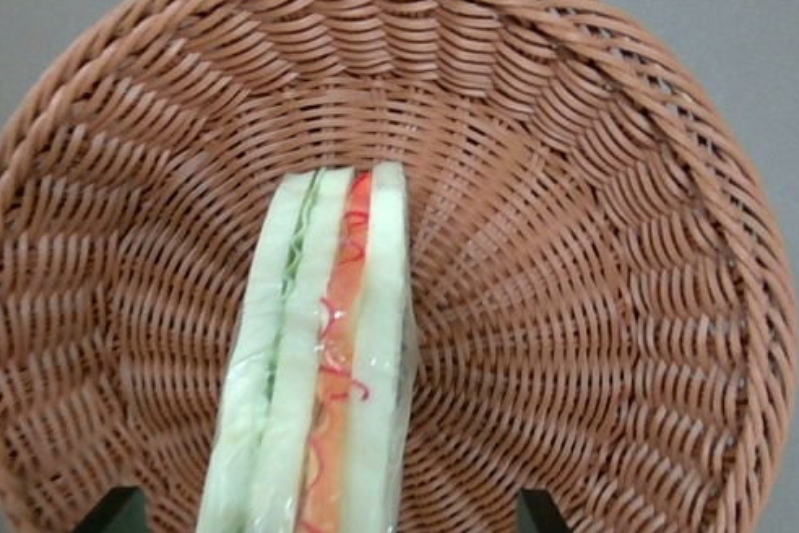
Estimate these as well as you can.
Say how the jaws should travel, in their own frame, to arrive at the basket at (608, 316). 100 mm to the right, 31 mm up and 86 mm forward
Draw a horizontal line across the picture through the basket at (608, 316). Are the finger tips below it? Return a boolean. true
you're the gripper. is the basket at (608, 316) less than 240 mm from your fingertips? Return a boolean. true
